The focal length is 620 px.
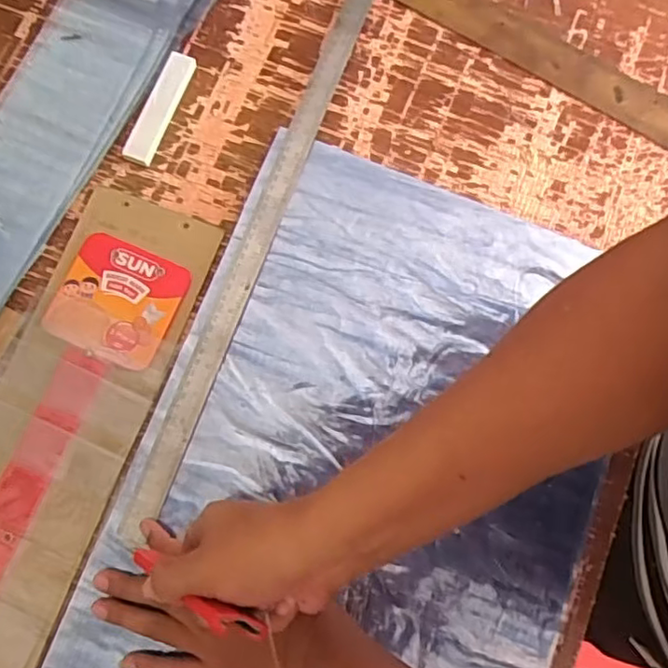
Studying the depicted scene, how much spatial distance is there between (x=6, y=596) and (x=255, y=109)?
0.47 meters

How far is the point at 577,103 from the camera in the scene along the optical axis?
596 millimetres

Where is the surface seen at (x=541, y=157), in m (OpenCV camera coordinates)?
(0.196, -0.167, 0.586)

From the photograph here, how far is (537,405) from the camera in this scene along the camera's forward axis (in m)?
0.32

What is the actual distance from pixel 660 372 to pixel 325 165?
34.7 centimetres

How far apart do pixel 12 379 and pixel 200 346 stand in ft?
0.52

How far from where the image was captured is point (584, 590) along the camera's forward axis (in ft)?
1.68

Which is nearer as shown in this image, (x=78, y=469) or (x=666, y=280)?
(x=666, y=280)

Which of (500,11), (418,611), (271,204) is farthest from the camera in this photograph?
(500,11)

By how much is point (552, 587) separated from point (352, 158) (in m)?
0.40

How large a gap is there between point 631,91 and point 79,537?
2.095 feet

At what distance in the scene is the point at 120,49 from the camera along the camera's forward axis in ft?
1.92

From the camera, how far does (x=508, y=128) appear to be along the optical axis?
0.59 m

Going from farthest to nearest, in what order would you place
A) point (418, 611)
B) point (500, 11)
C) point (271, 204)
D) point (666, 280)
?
point (500, 11), point (271, 204), point (418, 611), point (666, 280)

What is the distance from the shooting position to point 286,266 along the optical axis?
0.54 metres

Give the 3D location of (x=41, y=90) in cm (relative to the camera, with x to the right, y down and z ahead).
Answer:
(-27.2, -22.6, 57.7)

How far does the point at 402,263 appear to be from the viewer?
54.6 cm

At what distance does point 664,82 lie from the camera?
60.7 cm

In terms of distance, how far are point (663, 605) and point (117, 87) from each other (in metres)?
0.64

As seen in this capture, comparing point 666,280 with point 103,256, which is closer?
point 666,280

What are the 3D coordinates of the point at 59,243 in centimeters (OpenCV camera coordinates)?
(-24.4, -8.0, 55.2)

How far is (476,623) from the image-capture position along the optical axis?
1.626 ft

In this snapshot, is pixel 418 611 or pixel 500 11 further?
pixel 500 11
